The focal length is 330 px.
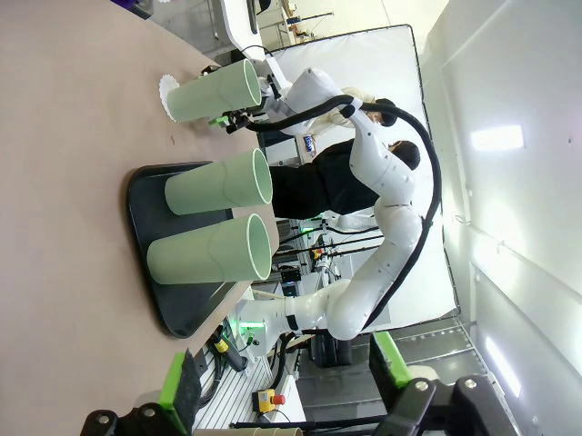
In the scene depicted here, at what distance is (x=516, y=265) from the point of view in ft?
8.70

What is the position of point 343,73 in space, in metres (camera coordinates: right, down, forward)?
(0.558, -1.457, 2.899)

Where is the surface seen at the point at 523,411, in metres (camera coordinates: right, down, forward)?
(2.481, 1.945, 2.380)

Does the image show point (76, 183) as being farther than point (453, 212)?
No

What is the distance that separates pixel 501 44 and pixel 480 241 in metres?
2.13

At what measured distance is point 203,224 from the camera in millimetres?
617

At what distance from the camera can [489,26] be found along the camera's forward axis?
88.86 inches

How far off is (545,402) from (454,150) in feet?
10.00

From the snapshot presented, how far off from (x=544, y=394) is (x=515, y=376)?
0.52 m

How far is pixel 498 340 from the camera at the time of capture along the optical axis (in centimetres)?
299.1

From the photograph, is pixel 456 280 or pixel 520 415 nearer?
pixel 520 415

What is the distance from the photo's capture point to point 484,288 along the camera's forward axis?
331.2cm

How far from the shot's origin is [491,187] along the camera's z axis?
294.2 centimetres

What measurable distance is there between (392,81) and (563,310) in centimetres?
261.6

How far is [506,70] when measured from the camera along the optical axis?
7.395 feet

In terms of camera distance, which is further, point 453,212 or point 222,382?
point 453,212

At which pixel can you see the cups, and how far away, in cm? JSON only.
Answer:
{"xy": [214, 91], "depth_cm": 52.3}

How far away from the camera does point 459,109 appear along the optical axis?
324.5 cm
